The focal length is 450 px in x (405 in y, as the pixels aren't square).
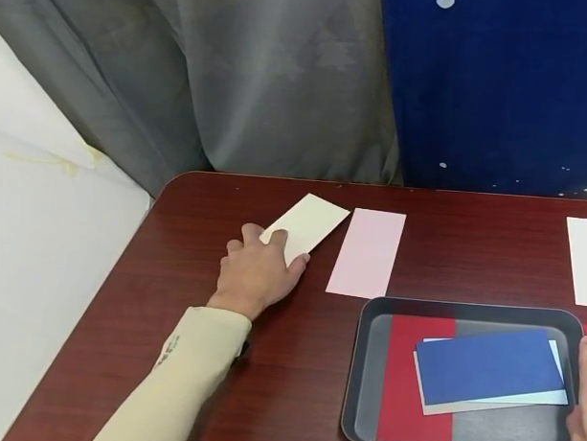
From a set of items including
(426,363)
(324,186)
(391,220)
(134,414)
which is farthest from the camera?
(324,186)

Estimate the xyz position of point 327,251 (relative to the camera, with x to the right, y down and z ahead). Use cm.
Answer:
(4.8, 4.9, 65.5)

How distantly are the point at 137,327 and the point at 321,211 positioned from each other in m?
0.29

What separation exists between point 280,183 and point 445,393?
43.8 cm

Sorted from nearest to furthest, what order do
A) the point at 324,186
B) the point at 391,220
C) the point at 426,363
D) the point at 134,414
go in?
1. the point at 134,414
2. the point at 426,363
3. the point at 391,220
4. the point at 324,186

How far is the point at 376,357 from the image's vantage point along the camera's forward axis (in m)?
0.54

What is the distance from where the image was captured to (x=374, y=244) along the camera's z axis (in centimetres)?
65.1

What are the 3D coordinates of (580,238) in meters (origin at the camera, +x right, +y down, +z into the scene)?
(0.407, 0.029, 0.579)

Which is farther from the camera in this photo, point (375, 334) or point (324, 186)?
point (324, 186)

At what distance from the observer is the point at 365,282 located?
0.61m

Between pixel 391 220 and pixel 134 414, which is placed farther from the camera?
pixel 391 220

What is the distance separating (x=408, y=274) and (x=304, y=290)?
0.468 ft

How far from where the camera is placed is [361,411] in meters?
0.51

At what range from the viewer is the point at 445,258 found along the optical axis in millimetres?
608

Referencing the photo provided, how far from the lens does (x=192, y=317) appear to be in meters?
0.50

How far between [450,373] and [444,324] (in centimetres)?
6.7

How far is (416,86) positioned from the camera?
53.7cm

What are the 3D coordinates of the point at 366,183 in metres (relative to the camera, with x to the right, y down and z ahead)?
(0.118, -0.068, 0.734)

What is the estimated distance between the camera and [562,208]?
0.62 meters

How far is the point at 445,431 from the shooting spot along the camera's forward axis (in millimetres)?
471

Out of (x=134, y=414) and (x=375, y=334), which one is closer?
(x=134, y=414)

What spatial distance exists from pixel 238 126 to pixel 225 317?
33.3 centimetres

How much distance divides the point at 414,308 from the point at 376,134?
0.28 metres
